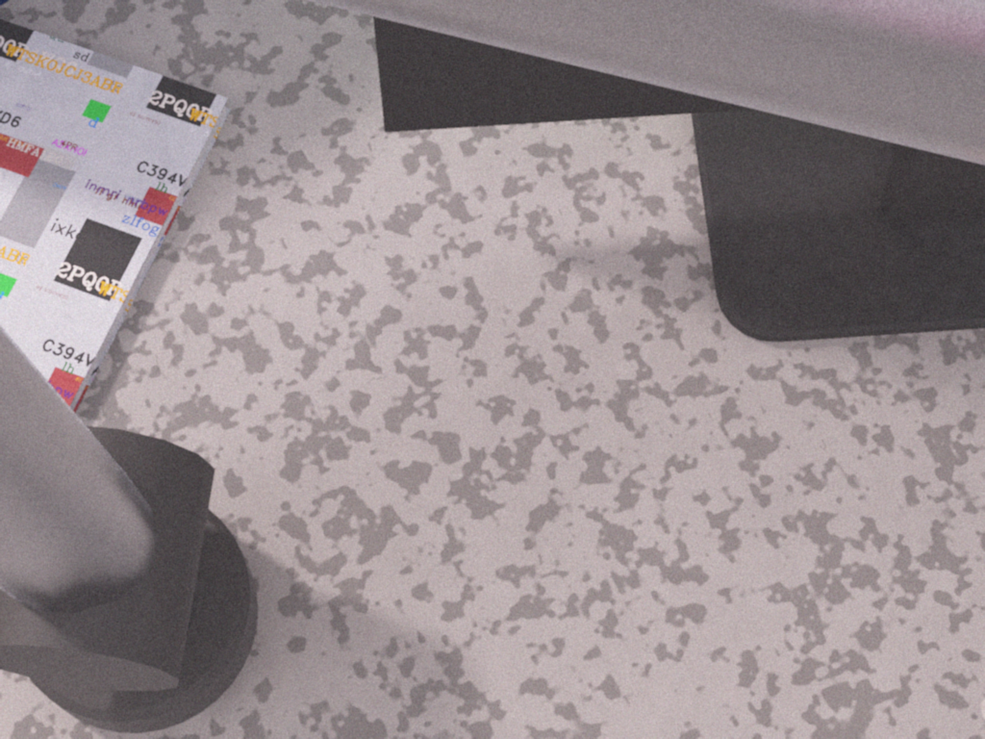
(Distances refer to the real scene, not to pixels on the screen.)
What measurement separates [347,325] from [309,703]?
17.6cm

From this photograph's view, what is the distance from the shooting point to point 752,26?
0.651ft

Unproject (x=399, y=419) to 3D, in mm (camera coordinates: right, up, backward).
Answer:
(-42, -23, -756)

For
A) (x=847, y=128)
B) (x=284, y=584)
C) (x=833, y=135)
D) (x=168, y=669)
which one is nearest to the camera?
(x=847, y=128)

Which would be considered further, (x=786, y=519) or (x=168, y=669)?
(x=786, y=519)

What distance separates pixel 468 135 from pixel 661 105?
12.5cm

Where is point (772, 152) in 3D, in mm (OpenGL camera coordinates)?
(135, 105, -798)

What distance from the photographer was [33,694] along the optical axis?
70.8 centimetres

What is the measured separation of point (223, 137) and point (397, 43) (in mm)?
177

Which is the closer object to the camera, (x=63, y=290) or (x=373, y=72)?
(x=63, y=290)

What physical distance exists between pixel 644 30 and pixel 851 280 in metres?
0.592

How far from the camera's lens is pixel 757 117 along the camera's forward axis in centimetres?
80.5

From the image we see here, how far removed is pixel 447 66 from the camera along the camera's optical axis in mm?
678

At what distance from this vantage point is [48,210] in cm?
78.1

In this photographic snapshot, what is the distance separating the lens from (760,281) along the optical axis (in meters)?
0.773

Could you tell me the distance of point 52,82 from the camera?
2.646 feet

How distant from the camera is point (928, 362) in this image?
0.769 metres

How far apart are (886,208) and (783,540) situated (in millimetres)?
167

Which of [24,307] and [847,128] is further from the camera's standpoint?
[24,307]

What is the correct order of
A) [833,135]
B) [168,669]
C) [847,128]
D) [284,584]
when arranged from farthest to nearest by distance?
[833,135], [284,584], [168,669], [847,128]

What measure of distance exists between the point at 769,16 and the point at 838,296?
0.587 metres

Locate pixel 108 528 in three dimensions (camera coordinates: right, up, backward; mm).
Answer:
(-129, -54, -556)

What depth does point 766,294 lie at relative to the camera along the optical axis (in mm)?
770
